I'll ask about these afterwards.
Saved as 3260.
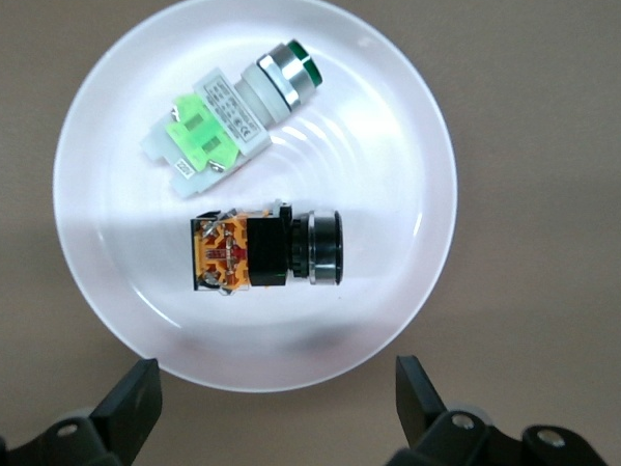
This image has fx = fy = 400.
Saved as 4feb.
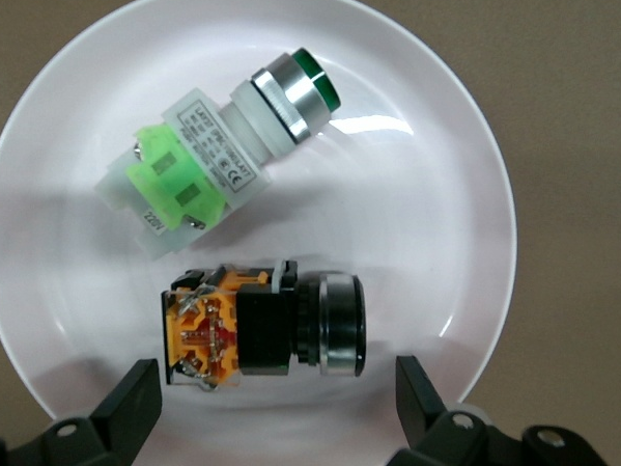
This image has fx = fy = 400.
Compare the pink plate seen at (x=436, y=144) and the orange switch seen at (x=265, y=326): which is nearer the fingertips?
orange switch
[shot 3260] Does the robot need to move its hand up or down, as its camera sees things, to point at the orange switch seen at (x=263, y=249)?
up
